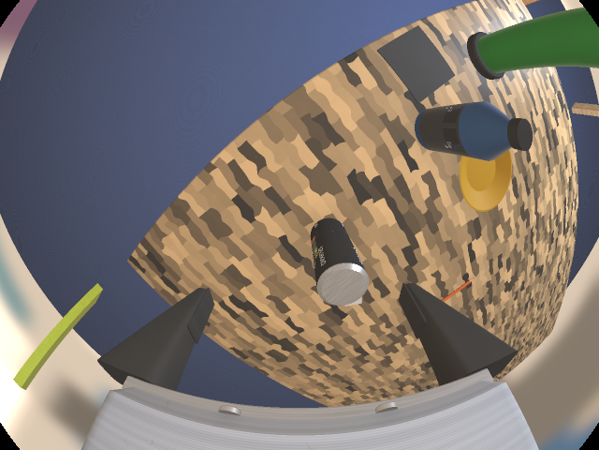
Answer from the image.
What move in the gripper's own frame would carry the fingertips to the tile located at (416, 63)? Roughly is fine.
17 cm right; 19 cm up; 24 cm forward.
To point the jaws dead-on at the bottle, how much should they move horizontally and vertically in the end effector's frame? Roughly is fine.
17 cm right; 9 cm up.
What is the plate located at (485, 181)'s position relative to the fingertips, in the tool frame? Roughly is fine.
33 cm right; 2 cm up; 23 cm forward.
wrist cam: the surface at (328, 308) above or below the jaws' center line, how far
Roughly is fine.
23 cm down.
